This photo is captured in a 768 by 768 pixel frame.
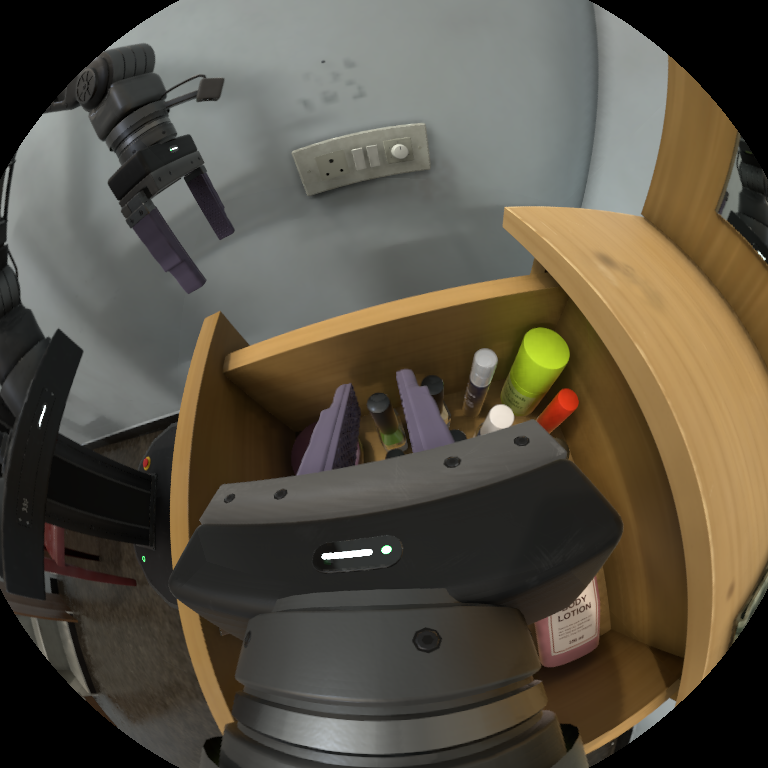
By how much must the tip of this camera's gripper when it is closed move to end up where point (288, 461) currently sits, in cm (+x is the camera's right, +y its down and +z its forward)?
(-8.7, 6.8, 4.8)

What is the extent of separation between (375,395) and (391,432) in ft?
0.144

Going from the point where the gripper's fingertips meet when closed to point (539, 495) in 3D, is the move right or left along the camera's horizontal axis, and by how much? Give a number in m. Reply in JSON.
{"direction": "right", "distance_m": 0.038}

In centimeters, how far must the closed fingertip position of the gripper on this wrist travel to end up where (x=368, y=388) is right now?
3.6

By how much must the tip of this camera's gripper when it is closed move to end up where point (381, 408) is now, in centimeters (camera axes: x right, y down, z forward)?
(0.3, 1.0, -0.9)

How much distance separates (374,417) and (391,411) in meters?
0.013

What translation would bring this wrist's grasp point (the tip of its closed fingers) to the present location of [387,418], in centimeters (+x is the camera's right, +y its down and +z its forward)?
(0.7, 1.9, 0.1)

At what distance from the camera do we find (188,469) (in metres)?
0.110

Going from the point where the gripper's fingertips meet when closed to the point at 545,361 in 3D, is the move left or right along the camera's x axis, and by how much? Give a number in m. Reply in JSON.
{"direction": "right", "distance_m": 0.118}

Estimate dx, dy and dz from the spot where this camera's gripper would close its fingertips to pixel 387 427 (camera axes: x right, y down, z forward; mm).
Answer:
(7, 27, 14)

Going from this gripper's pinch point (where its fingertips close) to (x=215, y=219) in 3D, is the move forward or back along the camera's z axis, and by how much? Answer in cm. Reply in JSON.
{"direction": "forward", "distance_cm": 5.5}

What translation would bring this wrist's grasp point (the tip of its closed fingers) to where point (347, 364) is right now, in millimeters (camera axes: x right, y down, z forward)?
(-22, -20, 1)

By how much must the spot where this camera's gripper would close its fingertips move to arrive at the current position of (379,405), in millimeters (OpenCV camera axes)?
(1, 9, -8)

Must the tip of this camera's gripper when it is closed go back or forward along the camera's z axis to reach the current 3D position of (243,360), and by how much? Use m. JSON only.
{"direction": "back", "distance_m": 0.021}

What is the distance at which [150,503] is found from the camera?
0.504 metres

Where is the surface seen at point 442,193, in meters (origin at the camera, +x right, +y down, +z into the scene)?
(0.115, -0.375, 0.413)

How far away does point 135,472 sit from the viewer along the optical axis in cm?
48.9

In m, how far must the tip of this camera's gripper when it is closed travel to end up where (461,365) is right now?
0.080

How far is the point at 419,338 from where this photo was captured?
177 millimetres
